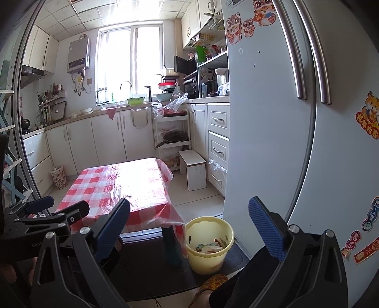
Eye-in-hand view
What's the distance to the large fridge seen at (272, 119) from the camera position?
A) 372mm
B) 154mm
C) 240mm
A)

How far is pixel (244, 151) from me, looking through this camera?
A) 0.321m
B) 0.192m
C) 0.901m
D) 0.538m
D)

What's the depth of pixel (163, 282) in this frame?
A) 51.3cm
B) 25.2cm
A)

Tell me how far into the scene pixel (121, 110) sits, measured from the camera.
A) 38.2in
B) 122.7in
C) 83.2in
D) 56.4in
D)

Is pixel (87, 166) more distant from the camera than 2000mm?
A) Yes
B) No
B)

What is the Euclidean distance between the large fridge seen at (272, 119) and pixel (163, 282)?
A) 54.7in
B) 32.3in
B)

